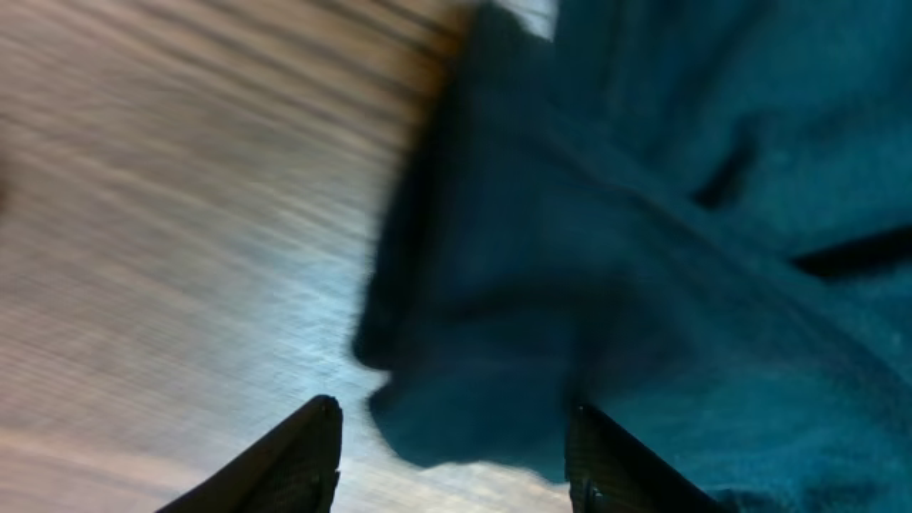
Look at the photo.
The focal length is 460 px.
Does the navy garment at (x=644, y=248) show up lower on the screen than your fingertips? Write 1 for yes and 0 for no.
0

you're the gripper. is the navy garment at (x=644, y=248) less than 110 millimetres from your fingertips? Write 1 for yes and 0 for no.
1

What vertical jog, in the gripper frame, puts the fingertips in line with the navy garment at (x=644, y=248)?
up 21 millimetres

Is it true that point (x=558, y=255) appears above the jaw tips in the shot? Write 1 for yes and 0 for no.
1

